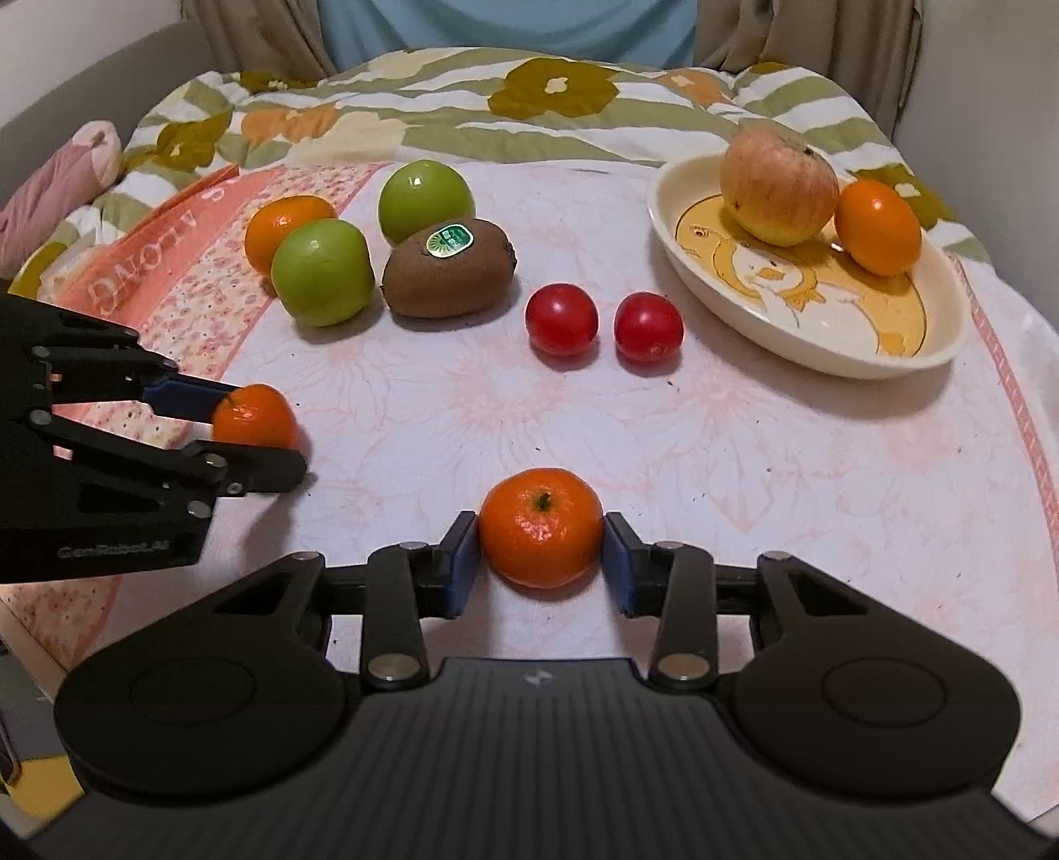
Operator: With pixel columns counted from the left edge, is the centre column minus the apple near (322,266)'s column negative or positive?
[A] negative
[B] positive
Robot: B
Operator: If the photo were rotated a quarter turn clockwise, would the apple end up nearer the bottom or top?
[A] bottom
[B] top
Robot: B
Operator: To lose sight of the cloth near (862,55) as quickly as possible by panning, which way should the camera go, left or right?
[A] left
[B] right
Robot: A
